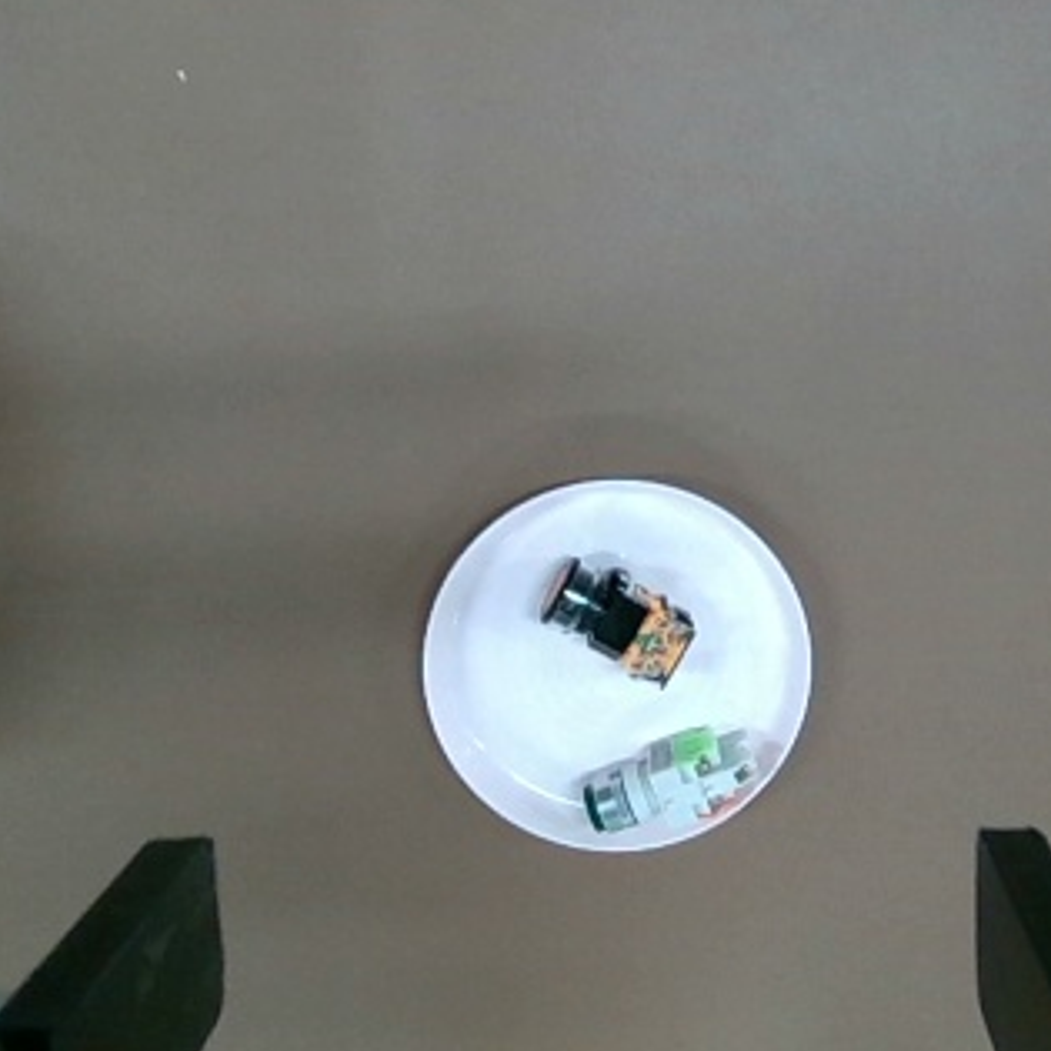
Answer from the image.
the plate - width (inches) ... 7
